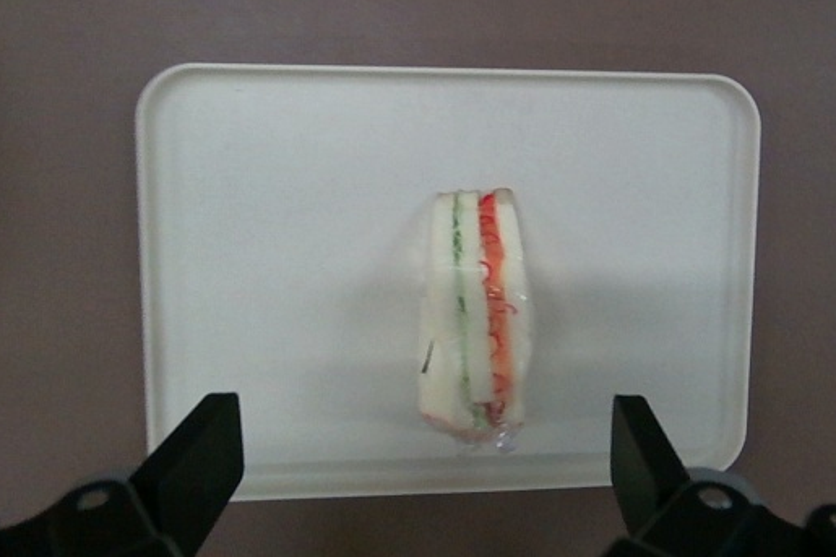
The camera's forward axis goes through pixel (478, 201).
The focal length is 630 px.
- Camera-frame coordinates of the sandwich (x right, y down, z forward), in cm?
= (-0.1, 6.0, 33.3)
